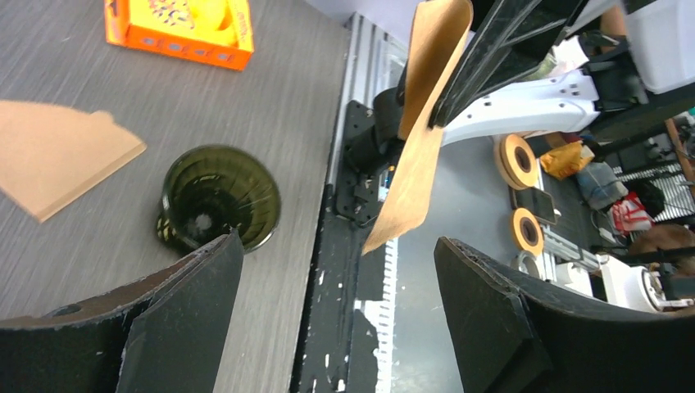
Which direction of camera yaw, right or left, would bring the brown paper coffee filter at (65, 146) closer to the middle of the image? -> left
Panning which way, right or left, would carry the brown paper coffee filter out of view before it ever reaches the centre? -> right
